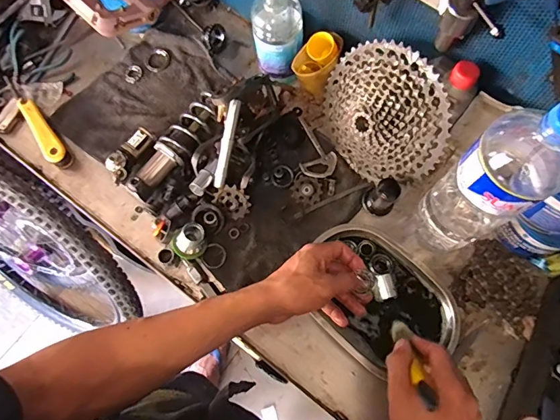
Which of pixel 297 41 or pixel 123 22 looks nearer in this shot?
pixel 123 22

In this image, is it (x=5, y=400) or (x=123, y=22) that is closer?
(x=5, y=400)

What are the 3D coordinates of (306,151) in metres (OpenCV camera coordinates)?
(0.042, -0.092, 0.666)

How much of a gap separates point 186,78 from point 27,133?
27.1 centimetres

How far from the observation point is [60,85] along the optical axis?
2.313 ft

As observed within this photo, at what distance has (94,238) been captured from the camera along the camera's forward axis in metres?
0.961

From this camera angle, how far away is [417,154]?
559mm

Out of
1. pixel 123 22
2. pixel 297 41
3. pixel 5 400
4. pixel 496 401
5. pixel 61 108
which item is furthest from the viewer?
pixel 61 108

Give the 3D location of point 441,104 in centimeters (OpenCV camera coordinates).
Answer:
(19.7, -13.0, 51.6)

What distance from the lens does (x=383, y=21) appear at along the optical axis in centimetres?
55.1

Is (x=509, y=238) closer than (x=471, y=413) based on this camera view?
No

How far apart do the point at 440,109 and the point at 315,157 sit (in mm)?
204

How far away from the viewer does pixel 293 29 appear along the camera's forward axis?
610 mm

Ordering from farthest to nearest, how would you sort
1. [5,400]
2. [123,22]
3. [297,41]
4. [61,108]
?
[61,108], [297,41], [123,22], [5,400]

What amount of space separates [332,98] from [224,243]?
0.868 ft

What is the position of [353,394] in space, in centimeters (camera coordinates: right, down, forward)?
(9.6, 23.8, 56.1)

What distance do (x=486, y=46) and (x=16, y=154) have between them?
0.688 m

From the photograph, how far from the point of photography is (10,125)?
0.692 meters

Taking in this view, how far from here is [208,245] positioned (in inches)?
24.08

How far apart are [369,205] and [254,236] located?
17.8 cm

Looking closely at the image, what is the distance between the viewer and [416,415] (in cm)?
42.4

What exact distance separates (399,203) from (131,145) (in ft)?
1.342

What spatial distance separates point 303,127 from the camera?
67.7cm
